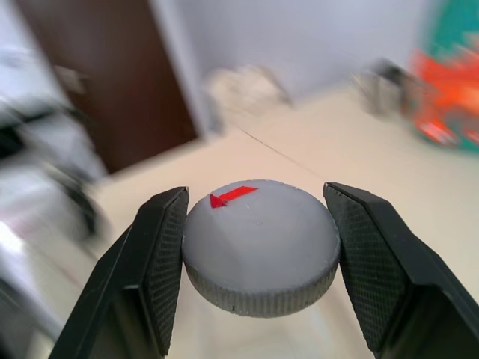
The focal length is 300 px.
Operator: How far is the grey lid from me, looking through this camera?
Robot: The depth is 3.2 in.
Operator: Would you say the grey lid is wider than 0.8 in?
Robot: Yes.
